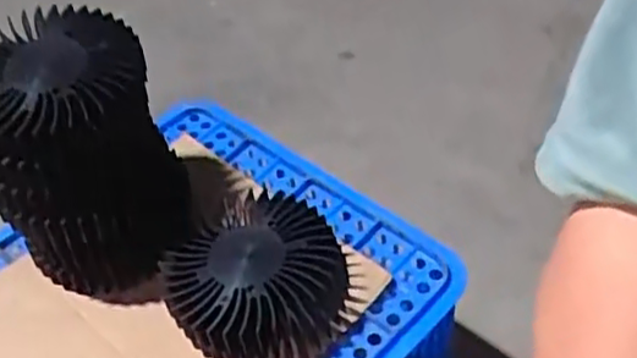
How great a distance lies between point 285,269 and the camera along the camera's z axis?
2.217 feet

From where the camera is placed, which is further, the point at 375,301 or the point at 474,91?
the point at 474,91

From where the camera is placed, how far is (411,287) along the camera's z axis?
73.2 centimetres

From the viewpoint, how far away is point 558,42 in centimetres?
131.0

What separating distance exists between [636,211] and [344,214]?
472 mm

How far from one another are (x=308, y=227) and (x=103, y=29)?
0.801 feet

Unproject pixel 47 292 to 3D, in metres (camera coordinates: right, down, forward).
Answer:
(-0.256, 0.107, 0.728)

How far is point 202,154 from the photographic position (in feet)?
2.697

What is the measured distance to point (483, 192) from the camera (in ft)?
3.799

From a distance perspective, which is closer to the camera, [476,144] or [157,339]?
[157,339]

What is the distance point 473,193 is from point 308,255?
1.693 ft

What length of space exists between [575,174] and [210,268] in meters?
0.395

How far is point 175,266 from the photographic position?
683 mm

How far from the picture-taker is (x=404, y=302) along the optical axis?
72.0cm

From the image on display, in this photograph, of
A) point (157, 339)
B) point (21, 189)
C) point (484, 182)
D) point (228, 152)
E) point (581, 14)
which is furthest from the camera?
point (581, 14)

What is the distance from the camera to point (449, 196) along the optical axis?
3.609ft

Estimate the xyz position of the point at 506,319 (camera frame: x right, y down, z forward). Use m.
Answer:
(0.243, 0.182, 1.024)

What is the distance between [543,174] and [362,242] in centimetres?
42.2

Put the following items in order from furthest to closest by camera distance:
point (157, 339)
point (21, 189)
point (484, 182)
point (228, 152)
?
1. point (484, 182)
2. point (228, 152)
3. point (157, 339)
4. point (21, 189)

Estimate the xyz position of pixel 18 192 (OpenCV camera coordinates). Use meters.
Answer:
(-0.244, 0.011, 0.628)

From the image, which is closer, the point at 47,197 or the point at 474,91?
the point at 47,197

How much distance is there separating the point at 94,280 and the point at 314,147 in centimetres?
54.8

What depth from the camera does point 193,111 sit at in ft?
2.812
